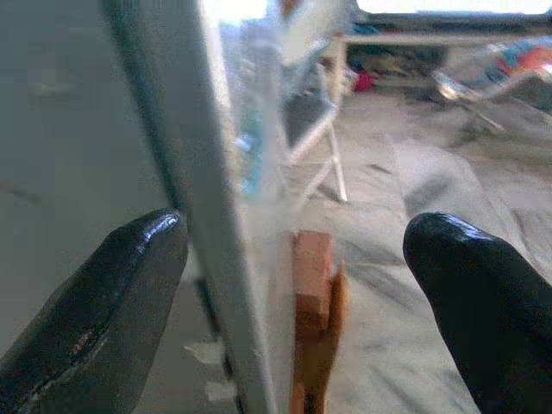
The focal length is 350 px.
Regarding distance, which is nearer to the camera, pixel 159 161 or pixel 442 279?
pixel 442 279

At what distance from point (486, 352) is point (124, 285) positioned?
0.071 meters

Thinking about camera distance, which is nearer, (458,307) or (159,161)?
(458,307)

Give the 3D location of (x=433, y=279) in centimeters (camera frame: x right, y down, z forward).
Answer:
(3.8, 1.8, 8.8)

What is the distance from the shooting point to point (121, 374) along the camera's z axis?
2.53 inches

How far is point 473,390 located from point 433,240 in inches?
1.30

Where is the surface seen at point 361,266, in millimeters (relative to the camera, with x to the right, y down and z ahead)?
(258, 187, 1119)

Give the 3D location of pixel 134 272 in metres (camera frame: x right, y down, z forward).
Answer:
(-0.028, 0.013, 0.068)

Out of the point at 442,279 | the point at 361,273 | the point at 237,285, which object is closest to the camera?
the point at 442,279

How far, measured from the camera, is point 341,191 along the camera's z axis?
4.432 ft

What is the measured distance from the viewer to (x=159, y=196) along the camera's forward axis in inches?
8.16

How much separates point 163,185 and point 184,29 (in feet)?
0.284

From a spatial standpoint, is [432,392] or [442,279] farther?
[432,392]

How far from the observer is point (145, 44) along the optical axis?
0.501 ft

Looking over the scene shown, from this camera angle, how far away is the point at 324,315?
856mm

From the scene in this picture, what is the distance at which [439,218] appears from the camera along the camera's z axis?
92mm

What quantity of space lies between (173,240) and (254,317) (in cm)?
22.3

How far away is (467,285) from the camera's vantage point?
7.4 centimetres

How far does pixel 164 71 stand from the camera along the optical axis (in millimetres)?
160

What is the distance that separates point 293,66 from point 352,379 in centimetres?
79.7

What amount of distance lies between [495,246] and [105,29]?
16.3cm

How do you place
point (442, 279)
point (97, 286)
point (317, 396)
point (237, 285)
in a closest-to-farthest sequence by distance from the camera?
point (97, 286), point (442, 279), point (237, 285), point (317, 396)

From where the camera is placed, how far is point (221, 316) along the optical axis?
11.58 inches
